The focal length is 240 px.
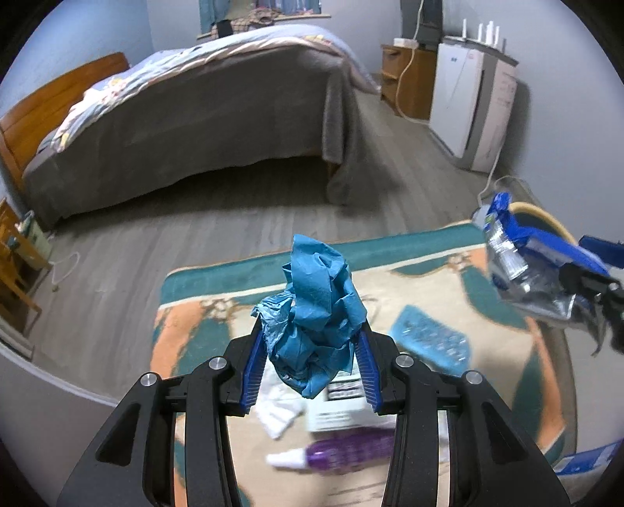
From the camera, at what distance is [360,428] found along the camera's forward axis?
7.16 inches

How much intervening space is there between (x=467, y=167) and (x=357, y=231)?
0.706 metres

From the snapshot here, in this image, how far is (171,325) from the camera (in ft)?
0.859

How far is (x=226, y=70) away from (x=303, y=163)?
0.501 m

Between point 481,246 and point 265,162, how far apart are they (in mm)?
873

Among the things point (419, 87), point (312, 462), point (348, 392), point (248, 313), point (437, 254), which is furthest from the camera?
point (419, 87)

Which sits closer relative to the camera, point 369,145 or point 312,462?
point 312,462

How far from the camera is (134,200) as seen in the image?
0.879 metres

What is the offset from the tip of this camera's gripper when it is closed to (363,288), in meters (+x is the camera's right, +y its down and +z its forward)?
(0.062, 0.002, 0.155)

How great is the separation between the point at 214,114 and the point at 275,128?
19.0 cm

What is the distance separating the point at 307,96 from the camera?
52.9 cm

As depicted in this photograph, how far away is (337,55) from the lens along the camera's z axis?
47.2 cm

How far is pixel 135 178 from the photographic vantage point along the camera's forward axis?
711 millimetres

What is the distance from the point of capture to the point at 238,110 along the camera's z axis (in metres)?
0.564

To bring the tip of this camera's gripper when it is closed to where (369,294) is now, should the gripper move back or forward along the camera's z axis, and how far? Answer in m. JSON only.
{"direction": "forward", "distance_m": 0.150}

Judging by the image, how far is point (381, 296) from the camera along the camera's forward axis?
0.912 ft

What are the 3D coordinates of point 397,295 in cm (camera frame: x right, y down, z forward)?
(10.3, 4.6, 27.8)

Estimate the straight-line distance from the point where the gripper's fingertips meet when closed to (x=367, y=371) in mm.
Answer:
55

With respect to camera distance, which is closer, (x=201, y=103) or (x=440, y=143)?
(x=201, y=103)

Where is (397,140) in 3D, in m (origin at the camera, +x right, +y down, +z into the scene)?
(0.430, -0.590, 1.057)

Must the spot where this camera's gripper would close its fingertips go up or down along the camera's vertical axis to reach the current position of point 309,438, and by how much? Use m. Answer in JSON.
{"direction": "down", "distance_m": 0.144}

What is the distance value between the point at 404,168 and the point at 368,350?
3.138ft

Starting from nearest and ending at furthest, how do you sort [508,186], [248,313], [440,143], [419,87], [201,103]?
[248,313] < [201,103] < [508,186] < [440,143] < [419,87]

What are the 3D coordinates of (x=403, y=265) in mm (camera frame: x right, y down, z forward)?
(117, 11, 297)

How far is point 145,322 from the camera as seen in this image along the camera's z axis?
518 millimetres

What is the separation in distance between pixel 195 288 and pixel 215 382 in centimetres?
26.0

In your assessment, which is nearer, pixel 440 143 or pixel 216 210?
pixel 216 210
